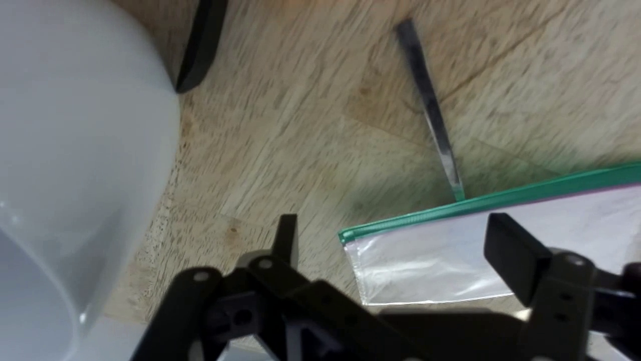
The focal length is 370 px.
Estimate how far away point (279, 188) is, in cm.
19.7
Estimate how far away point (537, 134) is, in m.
0.174
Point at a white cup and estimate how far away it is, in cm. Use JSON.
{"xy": [95, 101], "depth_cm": 9.6}
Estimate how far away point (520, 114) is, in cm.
16.8
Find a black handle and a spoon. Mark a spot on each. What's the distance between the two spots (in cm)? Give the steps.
Black handle: pixel (203, 47), depth ≈ 14.3 cm
Spoon: pixel (432, 107), depth ≈ 16.4 cm
Difference in the image plane ≈ 9.7 cm
Depth difference = 16.4 - 14.3 = 2.1 cm
Distance = sqrt(difference in the image plane^2 + depth difference^2) = sqrt(9.7^2 + 2.1^2) = 9.9 cm
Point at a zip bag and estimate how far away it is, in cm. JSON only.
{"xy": [430, 255], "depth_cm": 21.7}
